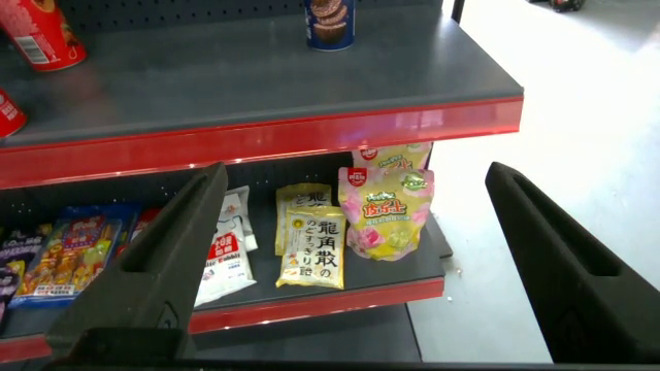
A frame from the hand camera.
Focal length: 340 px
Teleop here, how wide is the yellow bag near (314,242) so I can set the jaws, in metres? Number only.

0.122

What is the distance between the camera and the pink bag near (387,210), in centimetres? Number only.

63.4

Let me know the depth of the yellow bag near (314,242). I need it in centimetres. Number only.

71.1

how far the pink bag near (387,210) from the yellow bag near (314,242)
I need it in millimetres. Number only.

176

